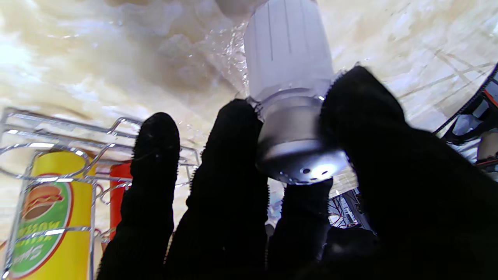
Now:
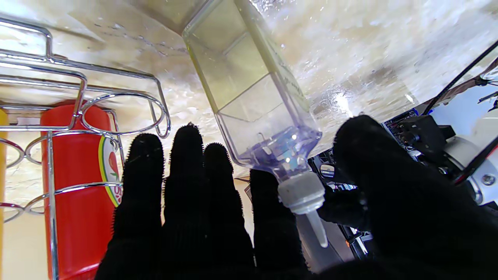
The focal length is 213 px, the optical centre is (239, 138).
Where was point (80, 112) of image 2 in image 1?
hidden
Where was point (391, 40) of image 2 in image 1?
hidden
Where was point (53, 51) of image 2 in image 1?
hidden
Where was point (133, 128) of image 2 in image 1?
hidden
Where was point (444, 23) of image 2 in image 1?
hidden
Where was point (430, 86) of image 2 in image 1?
hidden
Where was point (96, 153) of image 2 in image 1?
hidden
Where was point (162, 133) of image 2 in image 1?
[181, 183]
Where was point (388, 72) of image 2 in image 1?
hidden
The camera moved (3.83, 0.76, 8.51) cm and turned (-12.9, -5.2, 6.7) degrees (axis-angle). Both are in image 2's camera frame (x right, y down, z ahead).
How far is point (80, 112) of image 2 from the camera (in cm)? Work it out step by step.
Same point in image 1: hidden, so can't triangulate
Estimated depth ≈ 12.7 cm
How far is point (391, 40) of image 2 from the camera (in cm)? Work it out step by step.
Same point in image 1: hidden, so can't triangulate
Estimated depth ≈ 24.2 cm
